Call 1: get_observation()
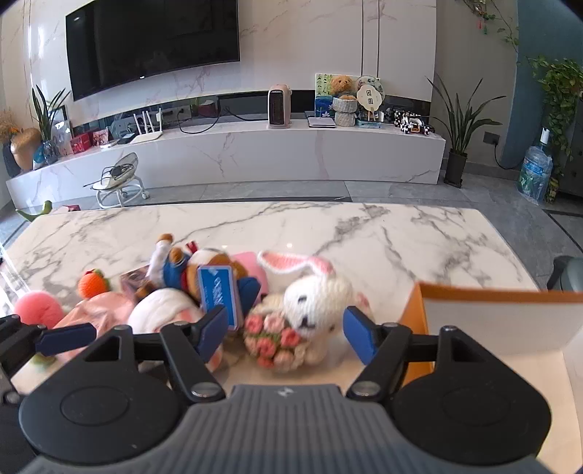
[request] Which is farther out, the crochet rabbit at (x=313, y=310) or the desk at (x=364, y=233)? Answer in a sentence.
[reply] That's the desk.
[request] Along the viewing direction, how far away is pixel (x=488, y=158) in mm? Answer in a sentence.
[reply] I'd estimate 1631 millimetres.
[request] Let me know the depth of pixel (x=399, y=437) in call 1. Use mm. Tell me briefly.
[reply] 40 millimetres, roughly.
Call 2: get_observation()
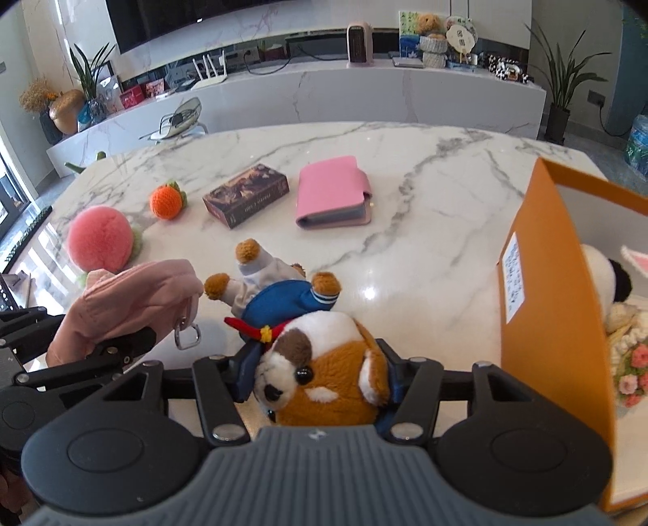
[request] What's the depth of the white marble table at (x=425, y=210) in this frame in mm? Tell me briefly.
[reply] Around 307 millimetres.
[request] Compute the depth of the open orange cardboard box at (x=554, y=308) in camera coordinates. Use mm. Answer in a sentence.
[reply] It's 125 millimetres away.
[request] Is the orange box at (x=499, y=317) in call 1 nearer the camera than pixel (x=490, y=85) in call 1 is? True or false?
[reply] True
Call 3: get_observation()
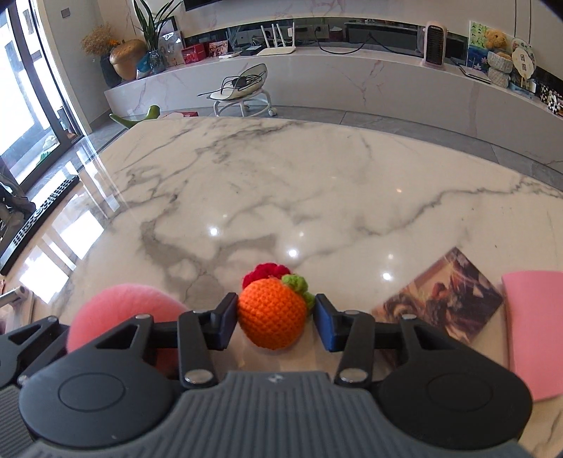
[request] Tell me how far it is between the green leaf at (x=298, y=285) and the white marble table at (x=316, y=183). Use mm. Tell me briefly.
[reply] roughly 150 millimetres
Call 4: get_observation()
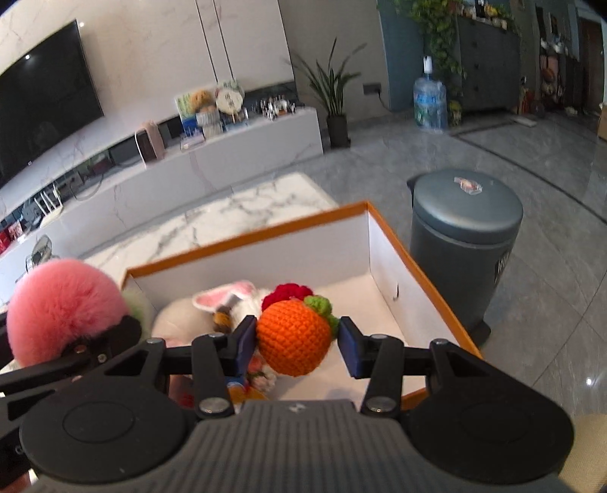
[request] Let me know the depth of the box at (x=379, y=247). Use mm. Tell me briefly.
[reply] 305 millimetres, roughly.
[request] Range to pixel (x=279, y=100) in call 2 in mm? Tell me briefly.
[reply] About 1332 millimetres from the camera.
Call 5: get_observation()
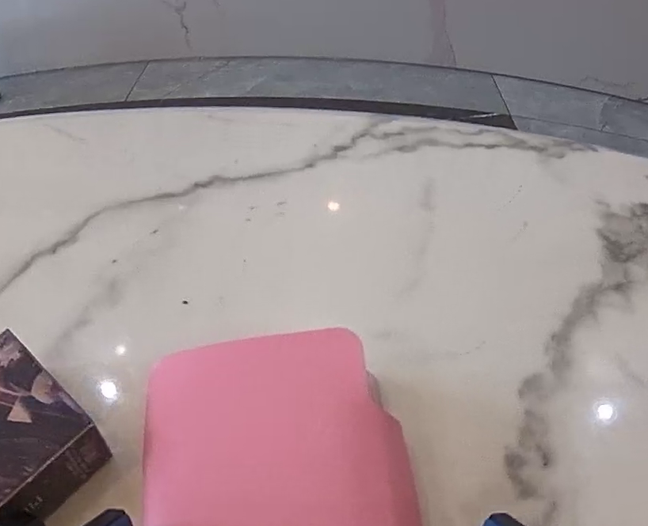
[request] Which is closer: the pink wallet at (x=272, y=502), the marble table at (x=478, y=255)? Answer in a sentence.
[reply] The pink wallet is nearer.
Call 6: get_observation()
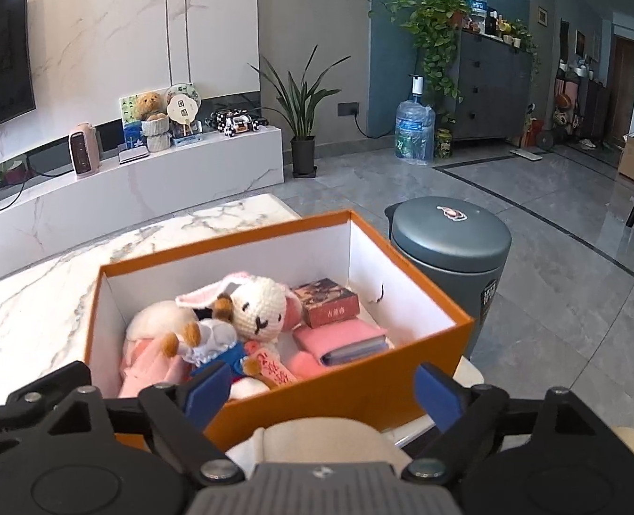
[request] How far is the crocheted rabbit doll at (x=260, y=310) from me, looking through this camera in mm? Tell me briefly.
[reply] 299 millimetres.
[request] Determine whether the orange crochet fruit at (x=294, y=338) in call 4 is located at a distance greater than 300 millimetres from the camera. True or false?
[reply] False
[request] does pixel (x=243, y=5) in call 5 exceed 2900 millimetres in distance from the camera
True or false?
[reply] False
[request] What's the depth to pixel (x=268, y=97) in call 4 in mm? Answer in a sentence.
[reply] I'd estimate 1627 millimetres.
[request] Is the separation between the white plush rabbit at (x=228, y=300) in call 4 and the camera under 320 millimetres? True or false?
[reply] True
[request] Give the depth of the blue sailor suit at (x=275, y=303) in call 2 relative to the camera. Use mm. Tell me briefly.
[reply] 132 millimetres or so.
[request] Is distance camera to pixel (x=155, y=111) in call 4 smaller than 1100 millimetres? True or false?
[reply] False
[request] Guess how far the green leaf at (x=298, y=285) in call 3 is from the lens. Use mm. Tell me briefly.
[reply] Around 128 millimetres.
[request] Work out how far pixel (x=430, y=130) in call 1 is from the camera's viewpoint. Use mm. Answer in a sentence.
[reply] I'd estimate 1369 millimetres.
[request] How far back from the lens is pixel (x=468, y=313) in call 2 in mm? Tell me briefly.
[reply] 223 millimetres, roughly.
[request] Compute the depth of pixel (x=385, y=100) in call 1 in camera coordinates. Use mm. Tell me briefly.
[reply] Roughly 1445 millimetres from the viewpoint.
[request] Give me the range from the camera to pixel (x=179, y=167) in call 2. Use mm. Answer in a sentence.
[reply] The camera is 448 millimetres from pixel (x=179, y=167) in call 2.
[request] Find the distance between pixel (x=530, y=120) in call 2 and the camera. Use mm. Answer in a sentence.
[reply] Its depth is about 1157 millimetres.
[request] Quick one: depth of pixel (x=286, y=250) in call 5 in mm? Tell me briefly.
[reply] 250 millimetres.
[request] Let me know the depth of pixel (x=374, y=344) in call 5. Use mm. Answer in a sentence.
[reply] Pixel (x=374, y=344) in call 5 sits about 215 millimetres away.
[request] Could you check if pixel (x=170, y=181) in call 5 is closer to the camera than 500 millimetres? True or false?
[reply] True
